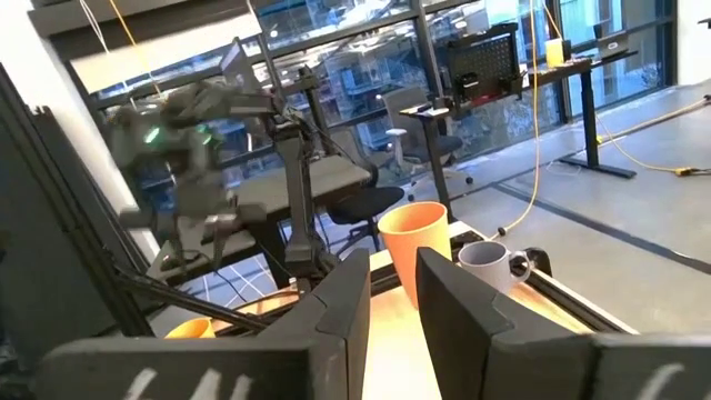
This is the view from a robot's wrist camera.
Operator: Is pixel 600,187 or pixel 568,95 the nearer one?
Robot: Pixel 600,187.
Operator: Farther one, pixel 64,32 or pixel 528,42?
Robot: Pixel 528,42.
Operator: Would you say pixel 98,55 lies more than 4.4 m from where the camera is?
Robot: Nope.
